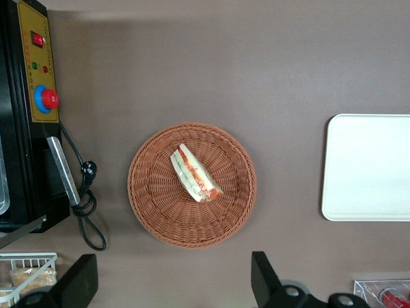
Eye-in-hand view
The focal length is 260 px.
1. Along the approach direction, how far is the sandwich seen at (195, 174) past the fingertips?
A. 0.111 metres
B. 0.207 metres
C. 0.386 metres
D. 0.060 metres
C
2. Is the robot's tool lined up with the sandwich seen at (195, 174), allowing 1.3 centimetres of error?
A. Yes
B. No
B
